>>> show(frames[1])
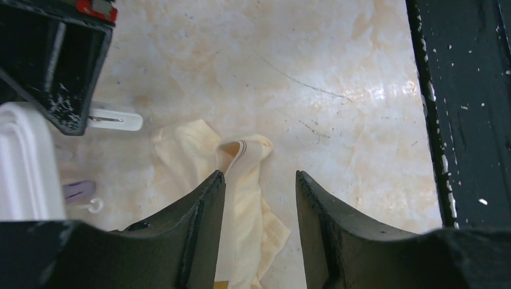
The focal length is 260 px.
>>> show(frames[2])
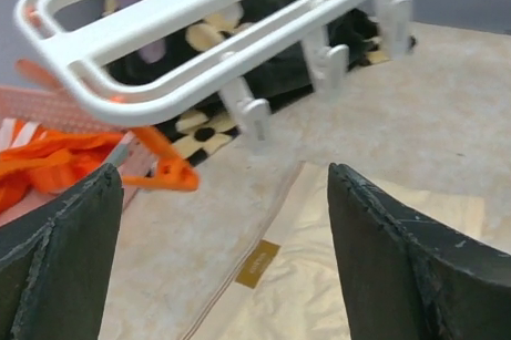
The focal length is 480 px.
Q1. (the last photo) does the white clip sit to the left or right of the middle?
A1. right

